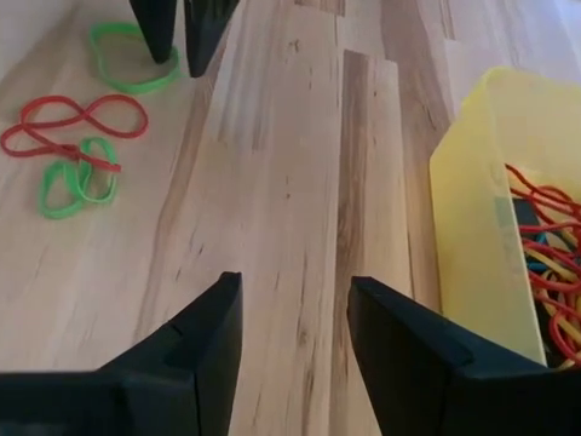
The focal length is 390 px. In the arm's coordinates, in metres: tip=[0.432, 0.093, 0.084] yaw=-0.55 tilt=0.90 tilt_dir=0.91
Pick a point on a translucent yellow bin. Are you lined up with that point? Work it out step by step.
Translucent yellow bin: pixel (558, 128)
Where the gripper would land if lowered vertically: (257, 353)
Error right in the image ≈ 0.185 m
Error up in the image ≈ 0.136 m
Image right, in the arm's axes = (cos(yaw), sin(yaw)) = (cos(-0.55), sin(-0.55)) = (0.853, -0.523)
Image up, in the arm's axes = (-sin(yaw), cos(yaw)) = (0.523, 0.853)
Move = error right · image right + error up · image up = 0.185 · (0.853, -0.523) + 0.136 · (0.523, 0.853) = (0.229, 0.019) m
Goal = tip + move = (0.432, 0.093) + (0.229, 0.019) = (0.661, 0.112) m
Length of the move = √(0.229² + 0.019²) = 0.230 m
Lined up (within 0.02 m)? 0.230 ≥ 0.02, so no
